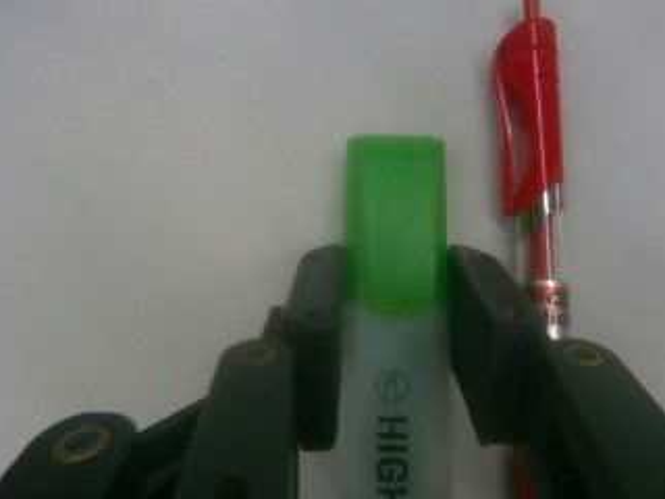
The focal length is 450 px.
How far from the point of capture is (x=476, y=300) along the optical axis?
7.2cm

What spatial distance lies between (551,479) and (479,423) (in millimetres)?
13

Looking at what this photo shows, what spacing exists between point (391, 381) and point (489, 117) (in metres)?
0.080

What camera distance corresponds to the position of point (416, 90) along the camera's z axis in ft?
0.404

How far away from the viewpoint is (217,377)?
62 mm

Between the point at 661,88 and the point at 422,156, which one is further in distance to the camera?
the point at 661,88

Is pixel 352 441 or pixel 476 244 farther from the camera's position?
pixel 476 244

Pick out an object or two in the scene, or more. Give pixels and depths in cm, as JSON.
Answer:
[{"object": "red pen", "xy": [530, 156], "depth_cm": 11.0}, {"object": "green-capped highlighter", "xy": [395, 219], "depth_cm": 8.4}]

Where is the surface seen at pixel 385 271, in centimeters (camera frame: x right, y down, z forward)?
(1.0, 0.4, 8.3)

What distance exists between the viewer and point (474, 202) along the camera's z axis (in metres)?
0.117

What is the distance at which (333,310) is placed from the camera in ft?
0.230

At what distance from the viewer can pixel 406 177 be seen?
0.282 ft

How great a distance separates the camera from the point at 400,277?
82mm

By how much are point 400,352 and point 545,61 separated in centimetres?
8.4

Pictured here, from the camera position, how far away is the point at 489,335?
0.219 ft

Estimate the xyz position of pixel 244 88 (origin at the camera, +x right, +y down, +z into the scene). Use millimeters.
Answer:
(-24, -44, 125)

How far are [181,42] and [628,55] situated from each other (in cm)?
12.6
